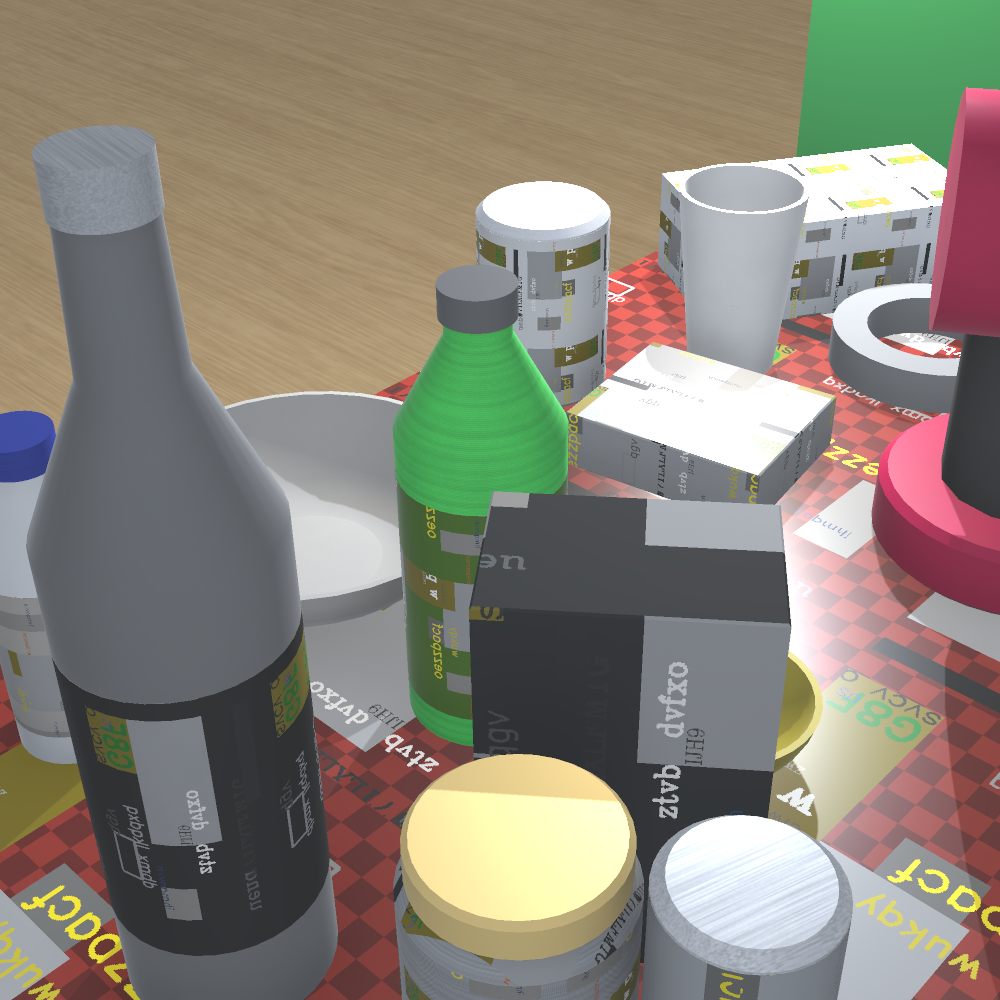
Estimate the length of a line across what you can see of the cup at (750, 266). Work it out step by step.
Real size ~ 6.2 cm
Edge pixels: (682, 251), (791, 275)
Size in pixels = sqrt((791 - 682)**2 + (275 - 251)**2) = 112 px
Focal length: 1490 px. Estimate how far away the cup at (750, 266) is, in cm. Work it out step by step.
Depth = focal length * real size / size in pixels = 1490 * 6.2 / 112 = 82.5 cm
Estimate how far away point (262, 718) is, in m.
0.443
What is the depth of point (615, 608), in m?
0.444
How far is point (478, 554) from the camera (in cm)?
56.5
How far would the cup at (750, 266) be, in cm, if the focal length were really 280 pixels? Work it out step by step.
Depth = focal length * real size / size in pixels = 280 * 6.2 / 112 = 15.5 cm
